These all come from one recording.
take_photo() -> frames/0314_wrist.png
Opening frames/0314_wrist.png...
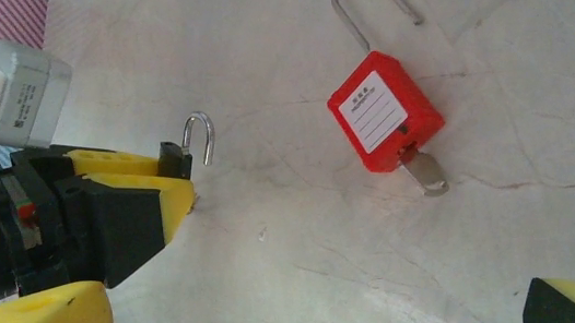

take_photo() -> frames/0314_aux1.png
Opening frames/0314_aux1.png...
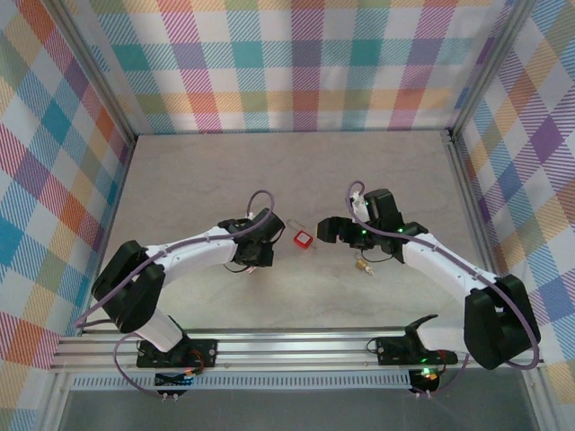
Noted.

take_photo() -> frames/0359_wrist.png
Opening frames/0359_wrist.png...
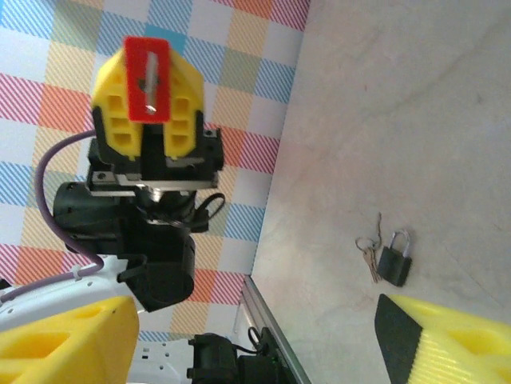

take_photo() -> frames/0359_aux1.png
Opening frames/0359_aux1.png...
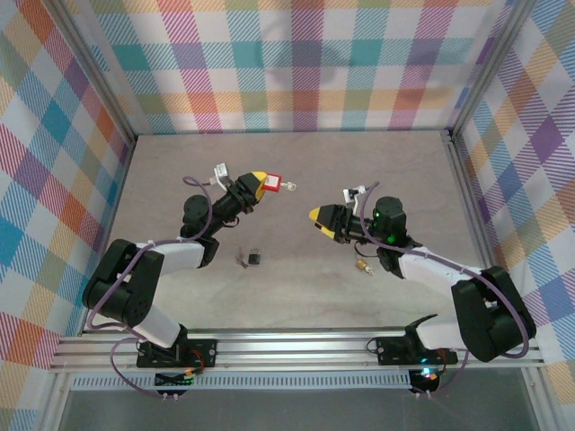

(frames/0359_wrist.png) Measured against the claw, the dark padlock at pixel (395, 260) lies right.
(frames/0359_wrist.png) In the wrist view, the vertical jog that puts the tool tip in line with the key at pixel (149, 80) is 5.5cm up.
